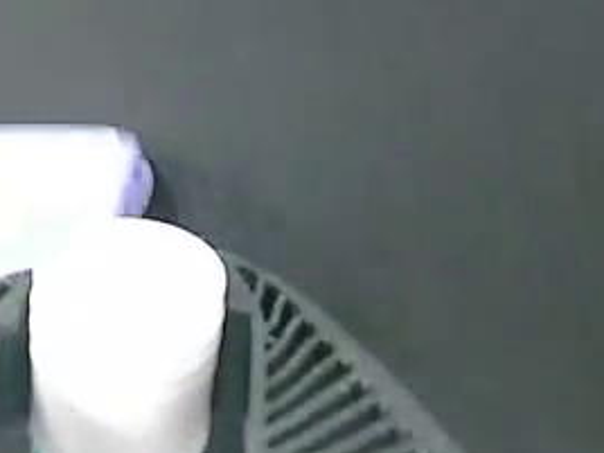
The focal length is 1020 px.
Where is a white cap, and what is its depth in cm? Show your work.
Pixel: (156, 348)
Opposite edges: (31, 345), (215, 359)
Size in pixels = sqrt((215 - 31)**2 + (359 - 345)**2) = 185 px
Physical size ~ 2.0 cm
Depth = focal length * physical size / size in pixels = 1020 * 2.0 / 185 = 11.0 cm
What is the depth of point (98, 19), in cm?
46.4
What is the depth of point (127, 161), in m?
0.399
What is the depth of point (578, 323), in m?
0.347
